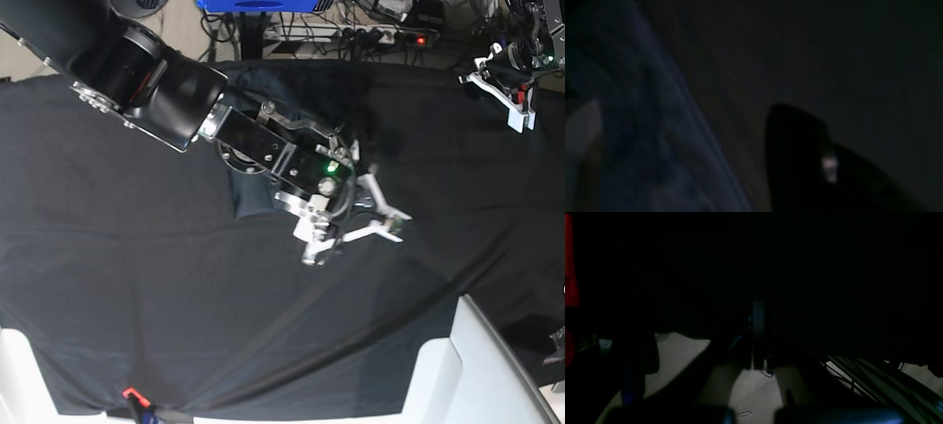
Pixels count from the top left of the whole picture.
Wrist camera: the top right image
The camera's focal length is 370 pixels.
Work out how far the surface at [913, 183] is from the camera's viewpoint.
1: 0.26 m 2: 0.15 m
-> 1
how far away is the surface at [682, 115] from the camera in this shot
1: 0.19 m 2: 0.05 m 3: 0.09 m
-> 1
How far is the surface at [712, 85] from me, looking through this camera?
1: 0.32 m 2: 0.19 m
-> 2
